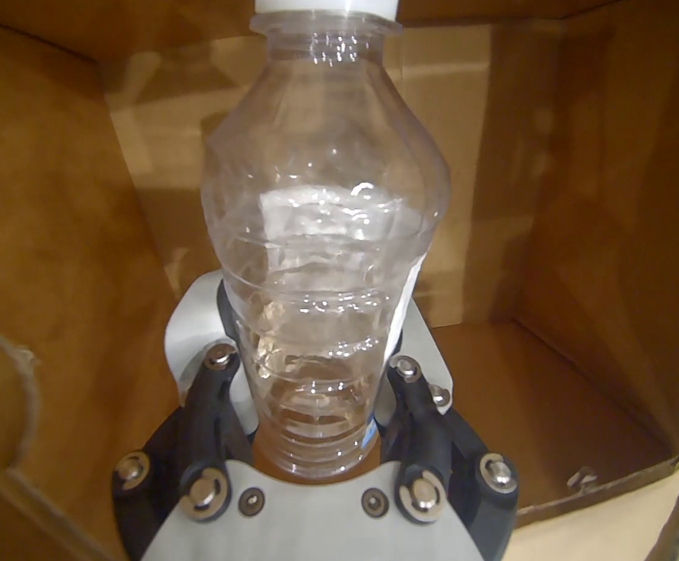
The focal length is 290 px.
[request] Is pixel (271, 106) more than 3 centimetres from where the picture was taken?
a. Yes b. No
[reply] a
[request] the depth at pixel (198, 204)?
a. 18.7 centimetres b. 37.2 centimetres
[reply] a
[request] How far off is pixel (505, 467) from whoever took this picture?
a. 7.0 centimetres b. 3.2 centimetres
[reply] a
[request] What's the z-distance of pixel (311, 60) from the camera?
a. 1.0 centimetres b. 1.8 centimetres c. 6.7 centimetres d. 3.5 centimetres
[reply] c
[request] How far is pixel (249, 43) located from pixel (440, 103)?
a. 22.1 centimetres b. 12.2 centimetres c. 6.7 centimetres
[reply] b
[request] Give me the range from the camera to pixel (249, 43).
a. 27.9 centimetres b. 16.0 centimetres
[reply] b
